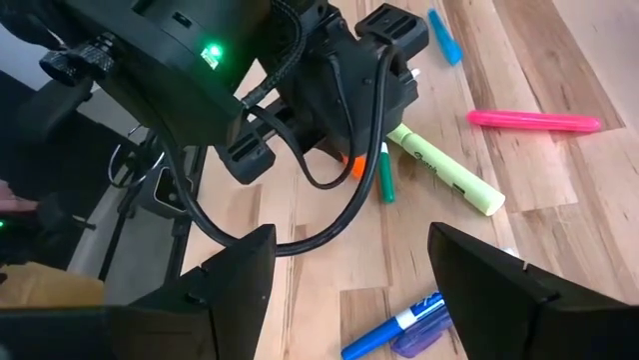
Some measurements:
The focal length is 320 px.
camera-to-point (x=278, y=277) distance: 11.4 inches
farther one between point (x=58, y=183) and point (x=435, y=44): point (x=58, y=183)
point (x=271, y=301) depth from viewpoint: 11.1 inches
